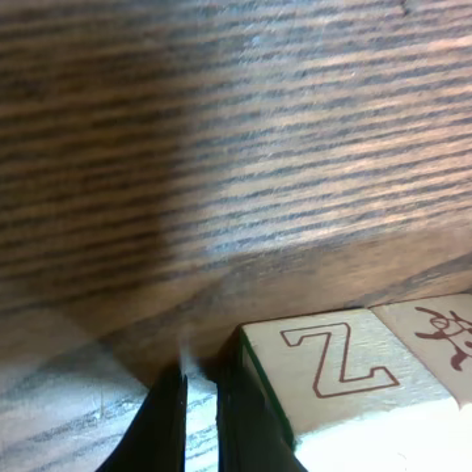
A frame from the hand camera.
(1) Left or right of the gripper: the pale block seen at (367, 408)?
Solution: Right
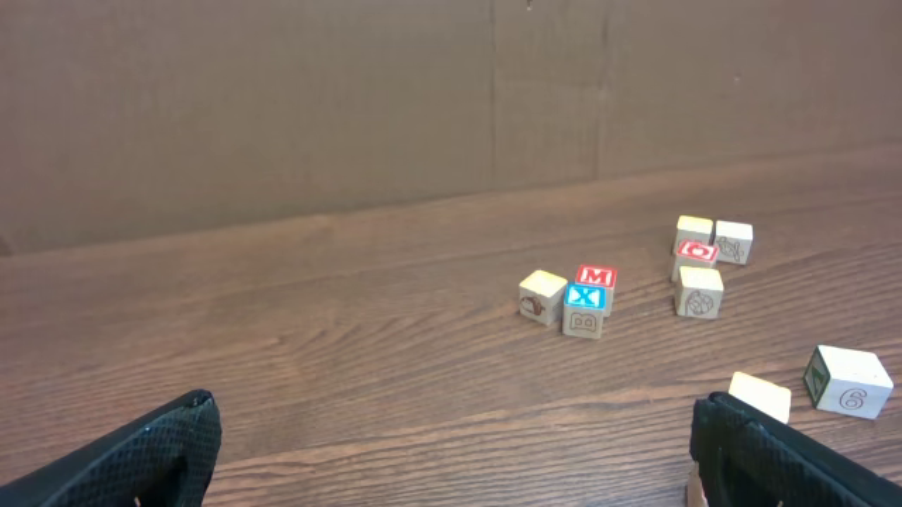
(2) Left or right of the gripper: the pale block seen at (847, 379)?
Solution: Right
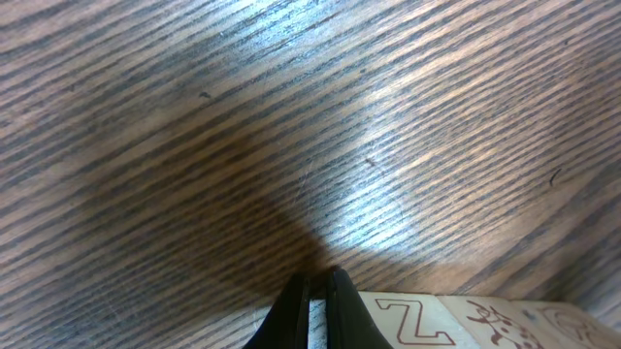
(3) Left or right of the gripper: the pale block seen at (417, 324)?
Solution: Right
